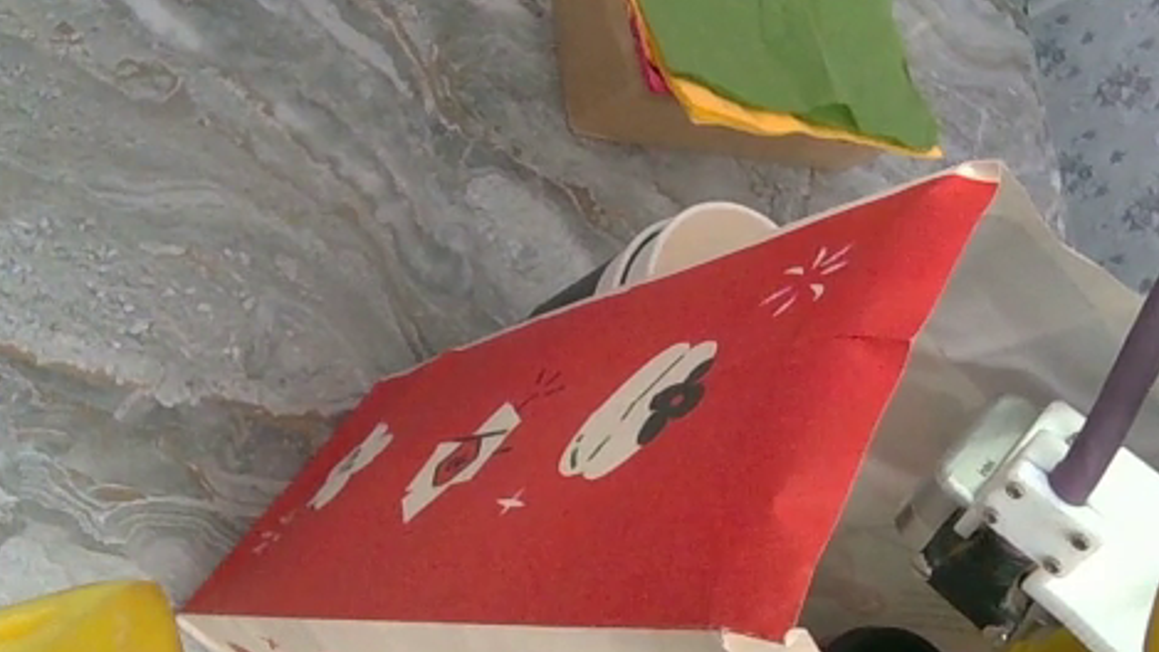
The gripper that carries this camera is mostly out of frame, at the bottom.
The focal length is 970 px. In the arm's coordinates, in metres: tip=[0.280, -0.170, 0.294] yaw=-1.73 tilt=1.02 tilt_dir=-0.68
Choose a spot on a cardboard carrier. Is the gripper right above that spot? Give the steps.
Cardboard carrier: pixel (544, 596)
Going straight down, the gripper lands at: (84, 648)
Error right in the picture ~ 0.032 m
Error up in the picture ~ 0.007 m
Picture right, in the arm's axes = (cos(yaw), sin(yaw)) = (cos(-1.73), sin(-1.73)) = (-0.159, -0.987)
Picture up, in the arm's axes = (-sin(yaw), cos(yaw)) = (0.987, -0.159)
Move = error right * picture right + error up * picture up = 0.032 * (-0.159, -0.987) + 0.007 * (0.987, -0.159) = (0.002, -0.033) m
Goal = tip + move = (0.280, -0.170) + (0.002, -0.033) = (0.282, -0.203) m
Length of the move = sqrt(0.002**2 + (-0.033)**2) = 0.033 m
Lined up (within 0.02 m)? 0.033 >= 0.02, so no
